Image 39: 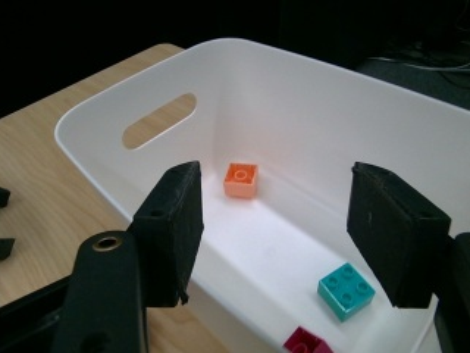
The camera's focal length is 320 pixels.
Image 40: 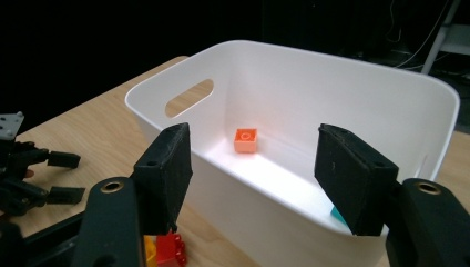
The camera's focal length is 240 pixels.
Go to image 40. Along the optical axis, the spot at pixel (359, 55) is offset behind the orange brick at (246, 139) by 1600 millimetres.
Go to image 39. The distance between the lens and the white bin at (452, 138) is 199 millimetres.
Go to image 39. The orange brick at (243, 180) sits 333 millimetres from the camera.
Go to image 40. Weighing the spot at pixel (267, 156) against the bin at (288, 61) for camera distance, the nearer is the bin at (288, 61).
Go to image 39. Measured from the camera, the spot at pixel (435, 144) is 210 millimetres away.
